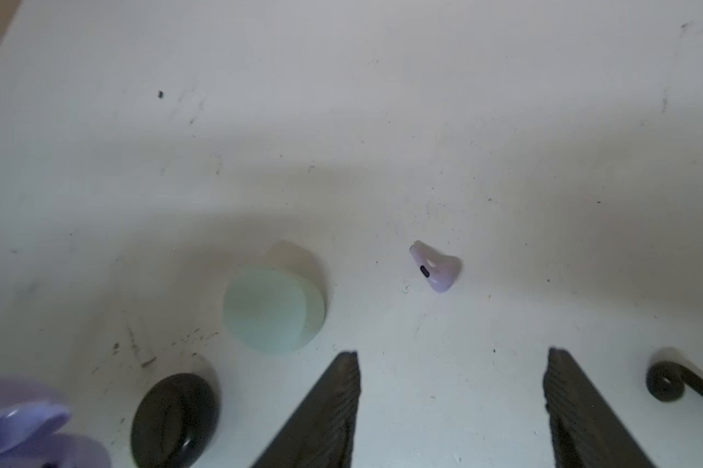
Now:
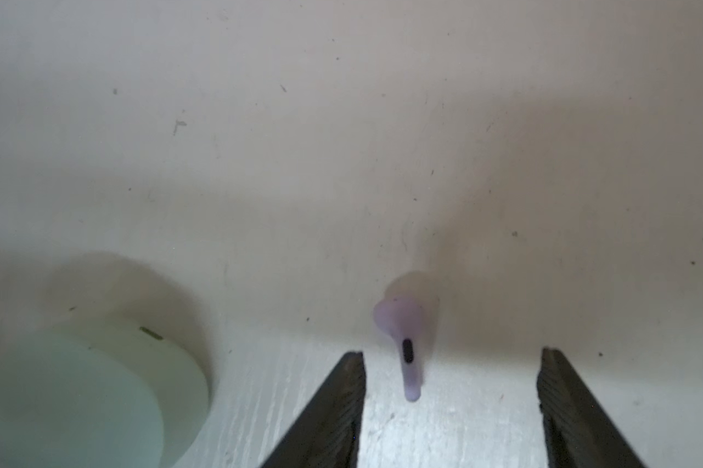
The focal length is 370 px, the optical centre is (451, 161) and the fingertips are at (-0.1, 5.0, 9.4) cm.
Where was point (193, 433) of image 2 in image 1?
[318, 328]
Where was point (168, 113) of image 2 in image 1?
[305, 161]
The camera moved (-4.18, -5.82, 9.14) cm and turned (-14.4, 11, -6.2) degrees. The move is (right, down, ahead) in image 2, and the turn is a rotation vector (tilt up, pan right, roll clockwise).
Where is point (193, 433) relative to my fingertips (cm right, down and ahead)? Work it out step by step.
In image 1: (318, 328)
Lens distortion: small
Without the rotation = (318, 328) rotated by (14.4, -11, 6.2) degrees = (231, 217)
Disparity in y = 217 - 433 = -216 px
Pixels from centre = 217 - 161 = 56 px
Depth = (focal length * move down - pixels from centre * move ahead) / disparity = (370 * (-5.82) - 56 * 9.14) / (-216) = (-2153.4 - 511.84) / (-216) = -2665.24 / (-216) = 12.3 cm
Right of the camera ~ -8.6 cm
Down from the camera ~ 8.5 cm
Offset = (right, down, depth) - fingertips = (-8.6, 8.5, 12.3) - (-0.1, 5.0, 9.4) = (-8.5, 3.5, 2.9) cm
Between the fingers? no
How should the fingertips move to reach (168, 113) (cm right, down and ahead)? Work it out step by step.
In image 1: (305, 161)
Lens distortion: small
Without the rotation = (305, 161) rotated by (14.4, -11, 6.2) degrees = (213, 38)
Disparity in y = 38 - 113 = -75 px
Pixels from centre = 38 - 161 = -123 px
Depth = (focal length * move down - pixels from centre * move ahead) / disparity = (370 * (-5.82) - (-123) * 9.14) / (-75) = (-2153.4 - (-1124.22)) / (-75) = -1029.18 / (-75) = 13.7 cm
Right of the camera = (x - centre x) * depth / focal length = (168 - 451) * 13.7 / 370 = -10.5 cm
Down from the camera = (y - centre y) * depth / focal length = (113 - 161) * 13.7 / 370 = -1.8 cm
Offset = (right, down, depth) - fingertips = (-10.5, -1.8, 13.7) - (-0.1, 5.0, 9.4) = (-10.4, -6.8, 4.3) cm
Between the fingers? no
